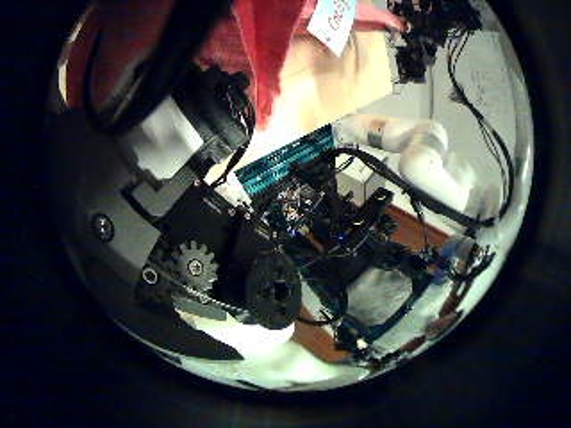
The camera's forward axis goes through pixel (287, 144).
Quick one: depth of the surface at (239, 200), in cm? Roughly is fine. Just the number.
33
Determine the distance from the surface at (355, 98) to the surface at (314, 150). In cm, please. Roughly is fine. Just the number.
21
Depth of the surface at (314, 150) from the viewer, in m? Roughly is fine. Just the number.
0.43
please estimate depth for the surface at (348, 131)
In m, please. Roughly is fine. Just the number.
0.40
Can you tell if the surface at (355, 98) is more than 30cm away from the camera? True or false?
True.
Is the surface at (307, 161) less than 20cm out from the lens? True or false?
False.
